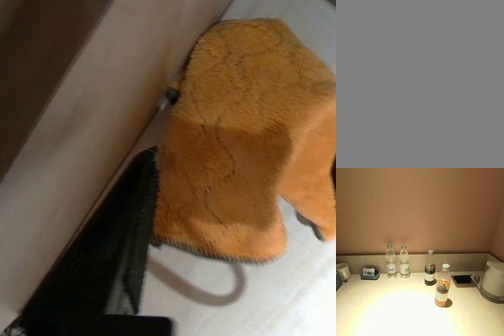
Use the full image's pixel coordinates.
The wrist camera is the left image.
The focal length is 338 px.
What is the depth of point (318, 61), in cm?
18.7
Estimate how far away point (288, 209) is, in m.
0.243
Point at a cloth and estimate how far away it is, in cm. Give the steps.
Position in the image: (246, 112)
Endpoints: (237, 260), (276, 19)
Size in the image = √((276 - 237)² + (260 - 19)²) = 244 px
Actual size ≈ 14.1 cm
Depth = focal length · actual size / size in the image = 338 · 14.1 / 244 = 19.5 cm
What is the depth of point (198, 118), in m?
0.190
